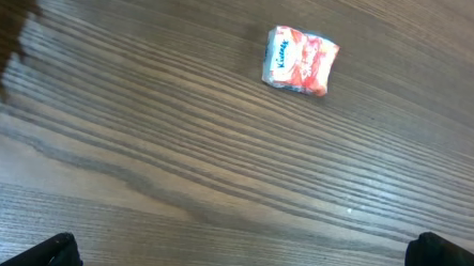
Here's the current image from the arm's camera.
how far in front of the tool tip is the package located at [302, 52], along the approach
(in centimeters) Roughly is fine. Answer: 26 centimeters.
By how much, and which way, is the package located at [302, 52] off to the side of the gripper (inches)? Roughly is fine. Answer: Right by 2 inches.
